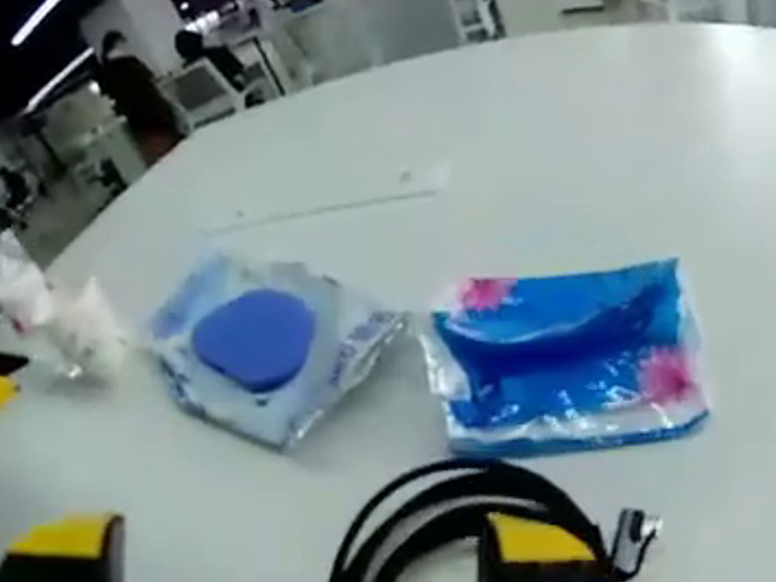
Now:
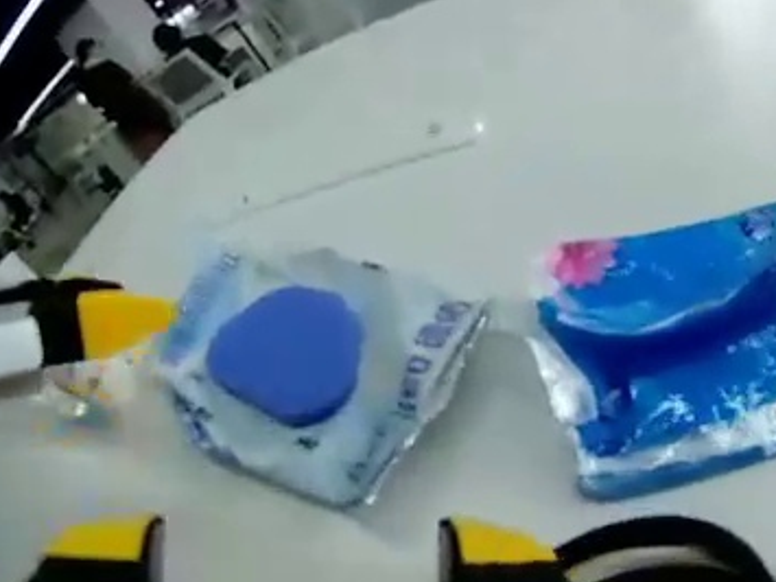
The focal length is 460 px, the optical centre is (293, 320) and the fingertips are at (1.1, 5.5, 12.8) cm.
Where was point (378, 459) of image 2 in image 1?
[307, 414]
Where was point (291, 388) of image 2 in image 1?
[254, 363]
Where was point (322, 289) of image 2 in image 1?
[289, 294]
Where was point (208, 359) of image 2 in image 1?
[193, 338]
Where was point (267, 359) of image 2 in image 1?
[239, 341]
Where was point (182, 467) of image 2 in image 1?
[162, 416]
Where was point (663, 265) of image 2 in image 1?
[546, 300]
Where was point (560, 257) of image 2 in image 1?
[470, 288]
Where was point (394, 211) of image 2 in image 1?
[358, 240]
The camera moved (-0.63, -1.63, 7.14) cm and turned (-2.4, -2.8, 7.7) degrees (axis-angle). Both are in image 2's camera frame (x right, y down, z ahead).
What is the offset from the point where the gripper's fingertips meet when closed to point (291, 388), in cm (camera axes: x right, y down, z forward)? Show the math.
Same point in image 1: (254, 363)
Lens distortion: small
Without the rotation = (254, 363) rotated by (2.4, 2.8, -7.7) degrees = (281, 347)
Disparity in y = 347 - 388 = -41 px
Pixels from centre = 347 - 320 = 27 px
Depth = (focal length * move down - pixels from centre * move ahead) / disparity = (460 * (-1.63) - 27 * 7.14) / (-41) = (-749.8 - 192.78) / (-41) = -942.58 / (-41) = 23.0 cm
Right of the camera = (x - centre x) * depth / focal length = (291 - 293) * 23.0 / 460 = -0.1 cm
Down from the camera = (y - centre y) * depth / focal length = (388 - 320) * 23.0 / 460 = 3.4 cm
Offset = (right, down, depth) - fingertips = (-0.1, 3.4, 23.0) - (1.1, 5.5, 12.8) = (-1.2, -2.1, 10.2) cm
If I closed now, would that point be between the fingertips? no
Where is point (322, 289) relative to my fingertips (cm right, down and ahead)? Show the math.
Same point in image 1: (289, 294)
Lens distortion: small
Without the rotation = (289, 294) rotated by (2.4, 2.8, -7.7) degrees = (307, 274)
Disparity in x = 307 - 322 = -15 px
Pixels from centre = 307 - 293 = 14 px
Depth = (focal length * move right - pixels from centre * move ahead) / disparity = (460 * (-0.63) - 14 * 7.14) / (-15) = (-289.8 - 99.96) / (-15) = -389.76 / (-15) = 26.0 cm
Right of the camera = (x - centre x) * depth / focal length = (322 - 293) * 26.0 / 460 = 1.6 cm
Down from the camera = (y - centre y) * depth / focal length = (289 - 320) * 26.0 / 460 = -1.8 cm
Offset = (right, down, depth) - fingertips = (1.6, -1.8, 26.0) - (1.1, 5.5, 12.8) = (0.5, -7.3, 13.2) cm
If I closed now, would that point be between the fingertips? no
